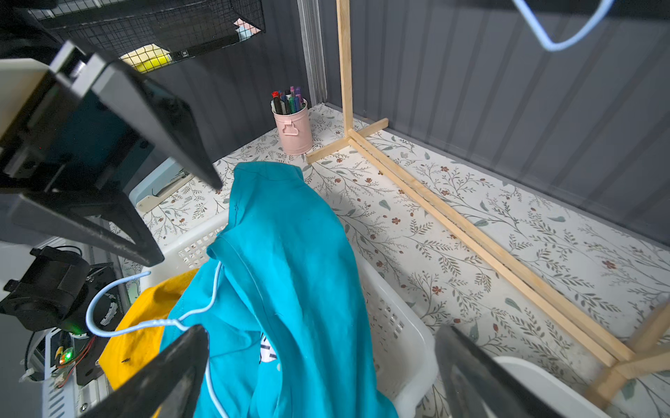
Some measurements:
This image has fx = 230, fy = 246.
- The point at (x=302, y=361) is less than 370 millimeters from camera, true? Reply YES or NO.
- YES.
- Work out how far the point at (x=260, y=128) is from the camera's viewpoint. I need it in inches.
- About 30.9 inches.
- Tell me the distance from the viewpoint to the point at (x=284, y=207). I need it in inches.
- That's 11.3 inches.
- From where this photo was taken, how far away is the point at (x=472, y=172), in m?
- Roughly 0.537 meters.
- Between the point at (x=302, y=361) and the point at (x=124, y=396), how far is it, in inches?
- It comes to 6.0 inches.
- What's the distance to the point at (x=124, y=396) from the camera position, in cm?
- Estimated at 6.2 centimeters.
